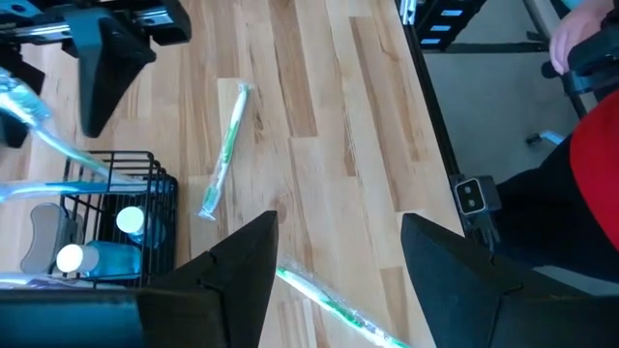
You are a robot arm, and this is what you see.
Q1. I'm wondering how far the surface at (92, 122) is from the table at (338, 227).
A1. About 0.287 meters

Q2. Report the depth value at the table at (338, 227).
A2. About 0.404 meters

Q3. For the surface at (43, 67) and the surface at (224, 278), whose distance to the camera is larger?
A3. The surface at (43, 67)

